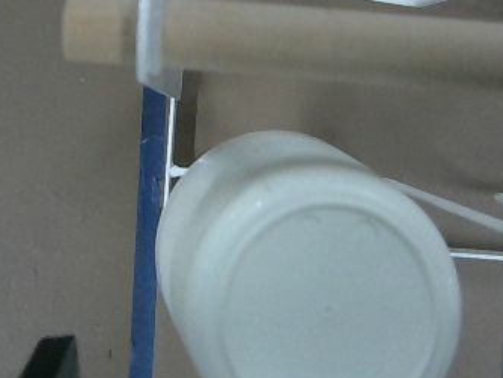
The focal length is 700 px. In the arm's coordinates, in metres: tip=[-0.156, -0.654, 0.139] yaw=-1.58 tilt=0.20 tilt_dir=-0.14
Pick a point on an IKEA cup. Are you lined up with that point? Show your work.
IKEA cup: pixel (317, 330)
Where the gripper would land: (287, 353)
Offset right in the image ≈ 0.003 m
Offset up in the image ≈ 0.010 m
Image right, in the arm's axes = (cos(yaw), sin(yaw)) = (cos(-1.58), sin(-1.58)) = (-0.009, -1.000)
Image up, in the arm's axes = (-sin(yaw), cos(yaw)) = (1.000, -0.009)
Move = offset right × image right + offset up × image up = 0.003 × (-0.009, -1.000) + 0.010 × (1.000, -0.009) = (0.010, -0.003) m
Target = tip + move = (-0.156, -0.654) + (0.010, -0.003) = (-0.146, -0.657) m
Length of the move = √(0.010² + (-0.003)²) = 0.010 m
Lined up (within 0.02 m)? 0.010 < 0.02, so yes
